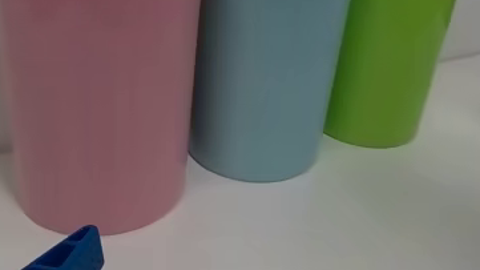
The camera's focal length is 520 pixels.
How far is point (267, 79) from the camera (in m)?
0.491
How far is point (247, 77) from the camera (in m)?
0.490
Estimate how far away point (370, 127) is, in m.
0.625
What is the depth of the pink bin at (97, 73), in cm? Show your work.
True span ≈ 14.3 cm
Opposite edges: (5, 83), (192, 83)
Span in pixels = 192 - 5 = 187 px
Distance = focal length · true span / span in pixels = 520 · 14.3 / 187 = 39.8 cm
